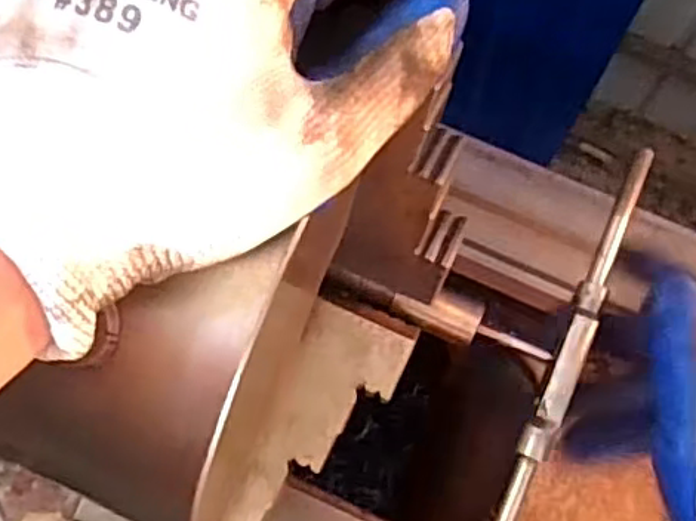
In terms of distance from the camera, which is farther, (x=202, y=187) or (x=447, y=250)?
(x=447, y=250)

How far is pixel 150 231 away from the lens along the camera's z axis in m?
0.190

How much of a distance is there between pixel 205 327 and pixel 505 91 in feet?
4.136

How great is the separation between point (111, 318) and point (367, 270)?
12.5cm

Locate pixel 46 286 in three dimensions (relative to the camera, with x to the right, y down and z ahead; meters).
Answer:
(-0.064, 0.006, 0.178)

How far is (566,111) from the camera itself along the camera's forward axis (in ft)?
4.670

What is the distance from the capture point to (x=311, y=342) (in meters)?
0.328

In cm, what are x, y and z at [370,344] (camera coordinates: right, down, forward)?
(0.9, 3.3, 32.6)

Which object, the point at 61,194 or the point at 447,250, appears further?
the point at 447,250

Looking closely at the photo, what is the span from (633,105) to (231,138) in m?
1.508

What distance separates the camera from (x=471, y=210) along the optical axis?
1.954 ft

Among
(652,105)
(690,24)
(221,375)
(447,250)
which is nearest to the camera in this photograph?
(221,375)

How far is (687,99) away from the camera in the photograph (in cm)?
152.2

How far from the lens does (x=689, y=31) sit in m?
1.374

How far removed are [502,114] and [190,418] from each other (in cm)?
128.1

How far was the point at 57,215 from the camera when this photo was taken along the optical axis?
7.04 inches

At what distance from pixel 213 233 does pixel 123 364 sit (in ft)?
0.202

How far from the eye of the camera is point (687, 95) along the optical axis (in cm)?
151.7

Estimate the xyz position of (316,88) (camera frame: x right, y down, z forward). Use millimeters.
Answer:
(-7, -40, 195)

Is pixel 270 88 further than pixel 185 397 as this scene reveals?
No

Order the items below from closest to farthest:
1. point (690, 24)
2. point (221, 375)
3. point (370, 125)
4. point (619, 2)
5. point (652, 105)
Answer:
point (370, 125) → point (221, 375) → point (619, 2) → point (690, 24) → point (652, 105)

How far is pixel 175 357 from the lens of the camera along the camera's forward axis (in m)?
0.231
